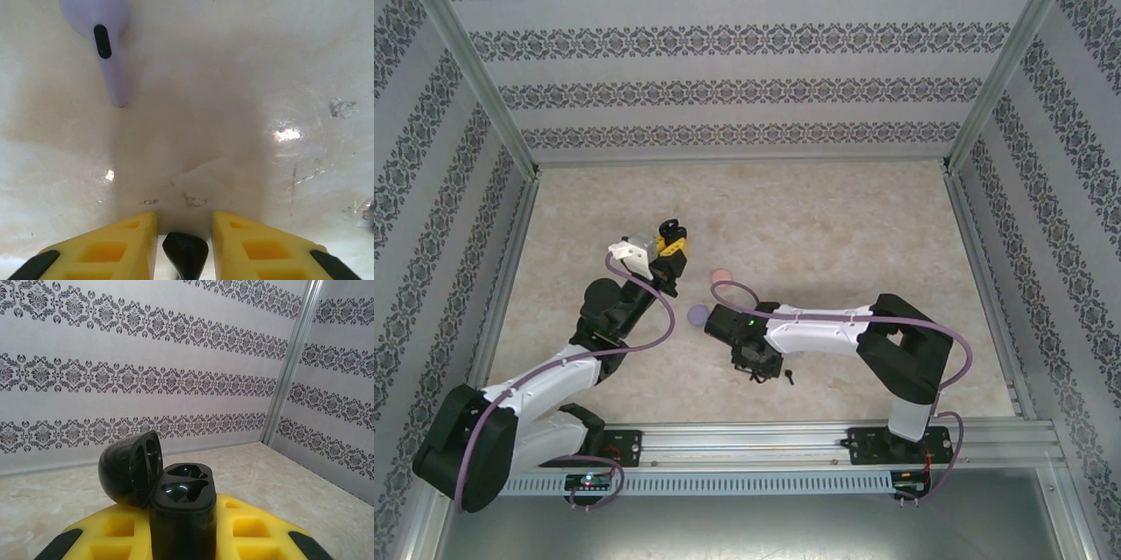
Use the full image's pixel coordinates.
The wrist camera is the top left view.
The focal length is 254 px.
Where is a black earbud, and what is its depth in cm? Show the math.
Location: (184, 254)
Edge pixels: (165, 253), (205, 261)
Size in the image = √((205 − 165)² + (261 − 253)²) = 41 px
Actual size ≈ 1.5 cm
Distance = focal length × actual size ÷ size in the image = 254 × 1.5 ÷ 41 = 9.3 cm
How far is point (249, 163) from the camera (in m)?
0.08
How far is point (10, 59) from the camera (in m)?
0.07
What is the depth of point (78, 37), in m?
0.07
